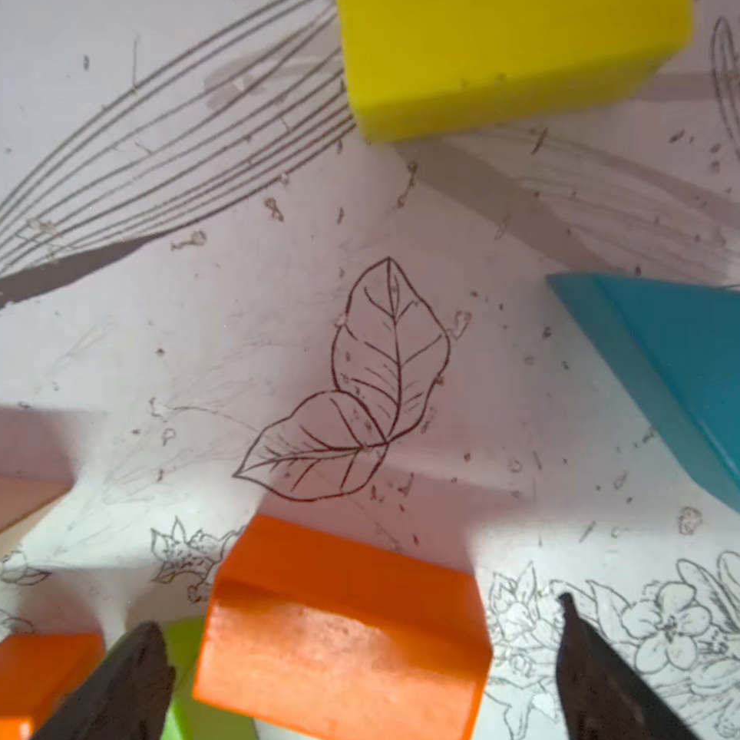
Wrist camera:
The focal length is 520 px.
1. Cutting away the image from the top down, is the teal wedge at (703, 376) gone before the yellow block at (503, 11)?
No.
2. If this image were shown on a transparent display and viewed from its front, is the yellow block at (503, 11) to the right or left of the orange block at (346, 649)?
Right.
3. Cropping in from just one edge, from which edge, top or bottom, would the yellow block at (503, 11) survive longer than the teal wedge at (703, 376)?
Bottom.
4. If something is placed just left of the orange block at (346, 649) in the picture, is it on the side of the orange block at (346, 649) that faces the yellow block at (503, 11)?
No.
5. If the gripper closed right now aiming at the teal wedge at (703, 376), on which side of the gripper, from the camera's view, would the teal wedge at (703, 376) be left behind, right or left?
Right.
